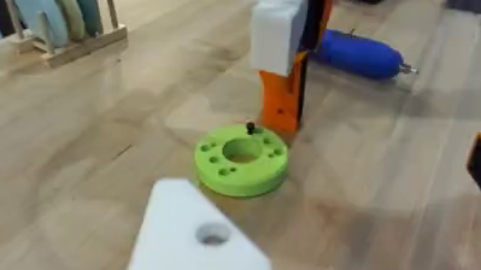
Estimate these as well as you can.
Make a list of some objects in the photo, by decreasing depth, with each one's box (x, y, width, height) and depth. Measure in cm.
1. blue screwdriver: [311, 30, 107, 51]; 54.9 cm
2. green plastic ring: [194, 124, 94, 74]; 42.8 cm

